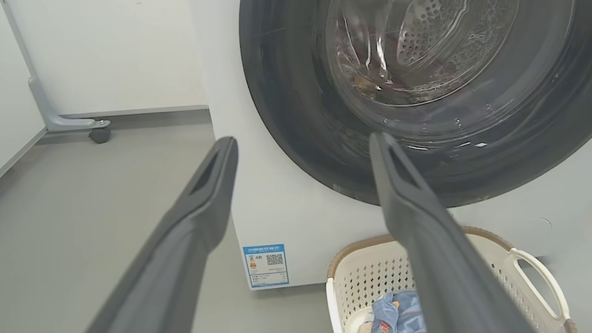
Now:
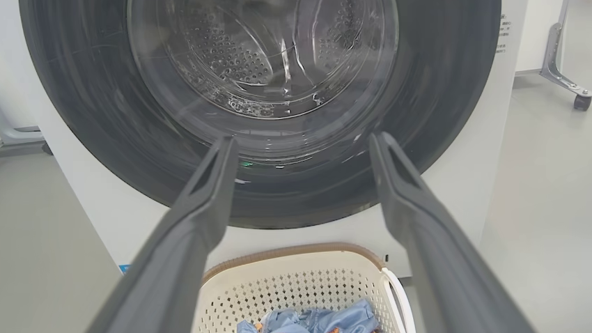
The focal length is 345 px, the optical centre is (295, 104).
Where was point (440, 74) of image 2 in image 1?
out of view
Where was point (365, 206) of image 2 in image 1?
[510, 187]
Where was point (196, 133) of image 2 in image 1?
[357, 115]
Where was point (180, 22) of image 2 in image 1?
[364, 5]
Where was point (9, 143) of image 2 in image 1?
[53, 130]
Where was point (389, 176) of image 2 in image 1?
on the gripper
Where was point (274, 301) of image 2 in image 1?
[393, 283]
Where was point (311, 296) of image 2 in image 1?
hidden
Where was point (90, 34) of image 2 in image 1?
[299, 11]
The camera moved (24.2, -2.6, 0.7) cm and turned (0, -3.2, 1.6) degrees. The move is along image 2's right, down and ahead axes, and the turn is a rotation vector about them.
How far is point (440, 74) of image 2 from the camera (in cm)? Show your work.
Same point in image 1: out of view, so can't triangulate
Estimated depth ≈ 38.6 cm
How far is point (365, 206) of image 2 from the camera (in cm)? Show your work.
Same point in image 1: (510, 187)
Lens distortion: small
With the camera's turn undone = (510, 187) rotated by (0, 3.2, -1.6) degrees = (540, 184)
Parallax in x = 540 − 365 = 175 px
Pixels from centre = 540 − 295 = 245 px
Depth = (focal length × move right − pixels from centre × move ahead) ÷ parallax = (345 × 24.2 − 245 × 0.7) ÷ 175 = (8349 − 171.5) ÷ 175 = 8177.5 ÷ 175 = 46.7 cm
